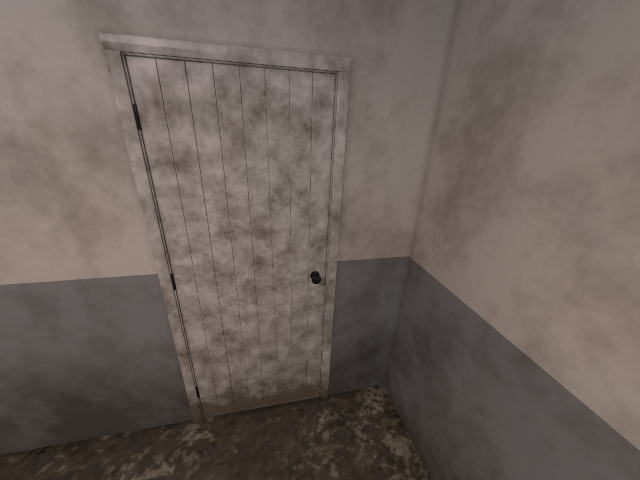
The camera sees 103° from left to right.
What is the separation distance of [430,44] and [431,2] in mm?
141

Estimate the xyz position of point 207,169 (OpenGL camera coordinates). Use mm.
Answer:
(-490, 307, -1107)

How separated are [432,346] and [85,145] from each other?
1801 mm

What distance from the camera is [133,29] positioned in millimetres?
884

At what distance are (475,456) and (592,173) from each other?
46.61 inches

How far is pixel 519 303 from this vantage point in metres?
0.864

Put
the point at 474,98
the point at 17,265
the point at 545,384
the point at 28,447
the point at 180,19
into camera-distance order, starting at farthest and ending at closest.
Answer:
the point at 28,447
the point at 17,265
the point at 474,98
the point at 180,19
the point at 545,384

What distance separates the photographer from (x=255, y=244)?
128.7 cm

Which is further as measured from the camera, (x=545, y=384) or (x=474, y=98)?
(x=474, y=98)

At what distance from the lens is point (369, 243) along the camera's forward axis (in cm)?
142.7

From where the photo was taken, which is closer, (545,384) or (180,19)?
(545,384)

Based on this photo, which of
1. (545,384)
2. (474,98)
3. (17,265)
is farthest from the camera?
(17,265)

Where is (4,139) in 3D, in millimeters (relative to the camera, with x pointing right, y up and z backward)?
(-1148, 366, -924)

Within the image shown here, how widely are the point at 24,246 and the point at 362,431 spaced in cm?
202.0

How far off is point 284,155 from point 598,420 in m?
1.331

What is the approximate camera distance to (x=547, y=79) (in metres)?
0.746

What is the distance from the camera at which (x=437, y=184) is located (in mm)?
1239

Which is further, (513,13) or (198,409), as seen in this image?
(198,409)

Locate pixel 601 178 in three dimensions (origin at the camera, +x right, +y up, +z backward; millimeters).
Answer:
(708, 155, -639)

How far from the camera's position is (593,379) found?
67.5cm

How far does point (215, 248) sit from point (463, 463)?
153.1 centimetres

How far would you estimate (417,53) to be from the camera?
110.3 cm

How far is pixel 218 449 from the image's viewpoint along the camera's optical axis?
1514mm
